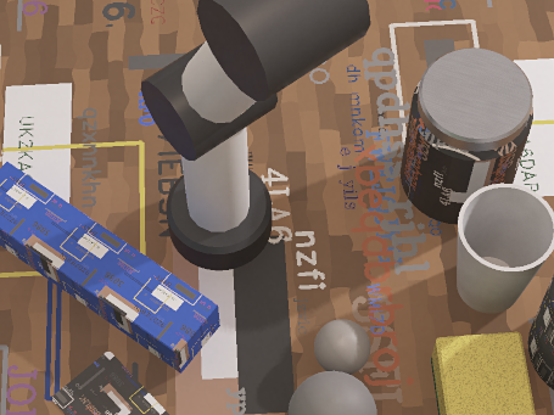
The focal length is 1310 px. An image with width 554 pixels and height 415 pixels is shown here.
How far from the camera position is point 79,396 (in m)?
0.92

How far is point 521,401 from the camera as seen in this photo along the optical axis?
87.9 cm

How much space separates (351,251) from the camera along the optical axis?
0.97 m

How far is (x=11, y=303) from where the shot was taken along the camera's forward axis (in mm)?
954

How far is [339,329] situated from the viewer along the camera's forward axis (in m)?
0.90

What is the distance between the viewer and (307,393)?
0.86 meters

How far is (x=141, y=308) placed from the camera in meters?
0.91

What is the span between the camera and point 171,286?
3.012 ft
